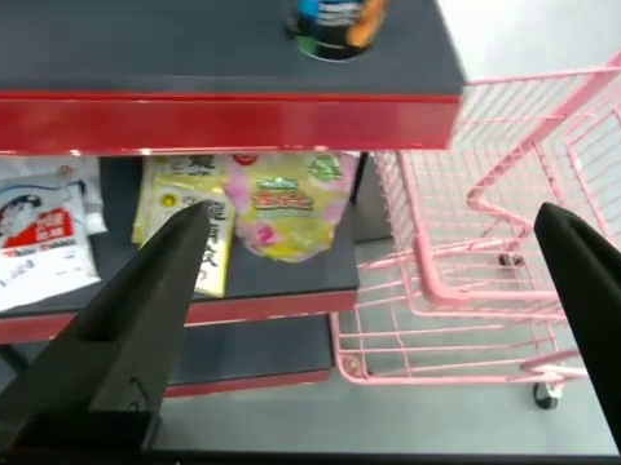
**Please report the distance between the lens and the spot at (387, 399). (in millimeters) Leave out the unit.**
1077

**Could you estimate how far the spot at (351, 398) is from the camera, in millimeters? Leave out the unit.**
1073

**If you stretched a string from the spot at (294, 189) straight to the spot at (271, 326), how long would it be, in millimeters? Leave out the unit.**
549

**which one is more distant the spot at (294, 189) or the spot at (114, 83)**
spot at (294, 189)

**Can you tell how far the spot at (271, 326) is from the camera, in millimeters? Leave out the unit.**
1022

**distance from the spot at (351, 398) to the spot at (114, 83), in millimeters? Leave out the unit.**
981

**How far back from the lens is the spot at (269, 393), in millimeters? Leave out the unit.**
1064

